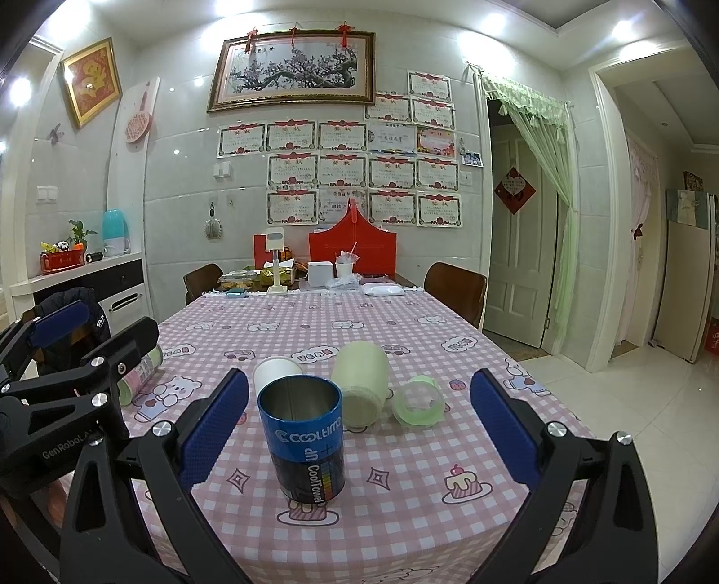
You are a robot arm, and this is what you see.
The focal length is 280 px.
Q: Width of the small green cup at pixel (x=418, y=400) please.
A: 6.4cm
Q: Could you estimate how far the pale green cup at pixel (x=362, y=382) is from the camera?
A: 30.6cm
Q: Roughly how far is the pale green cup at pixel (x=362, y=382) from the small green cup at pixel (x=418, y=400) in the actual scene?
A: 8.8cm
